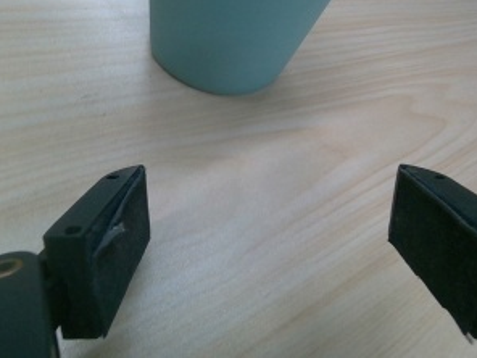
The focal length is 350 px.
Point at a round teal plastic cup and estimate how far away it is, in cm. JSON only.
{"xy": [234, 18], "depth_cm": 12.4}
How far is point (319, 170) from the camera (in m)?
0.16
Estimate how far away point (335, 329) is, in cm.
12.3
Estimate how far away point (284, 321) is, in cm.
11.9
